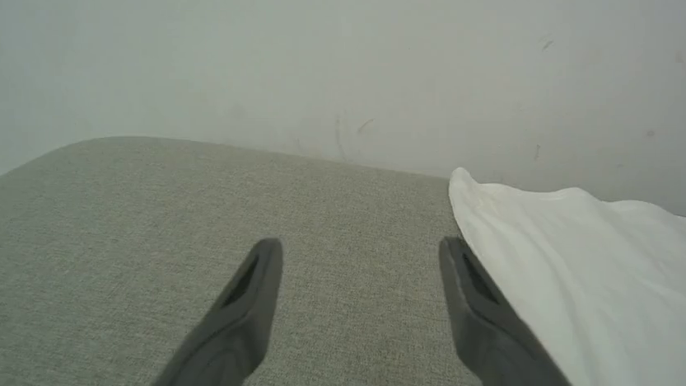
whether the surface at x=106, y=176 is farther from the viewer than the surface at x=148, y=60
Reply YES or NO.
NO
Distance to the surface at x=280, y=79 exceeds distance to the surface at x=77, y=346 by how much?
33.9 centimeters
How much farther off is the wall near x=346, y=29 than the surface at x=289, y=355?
28.9 centimeters
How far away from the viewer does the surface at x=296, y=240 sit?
29.1 centimeters
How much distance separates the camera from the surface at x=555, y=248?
28.9 centimeters
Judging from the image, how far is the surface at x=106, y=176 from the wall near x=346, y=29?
30.7 centimeters
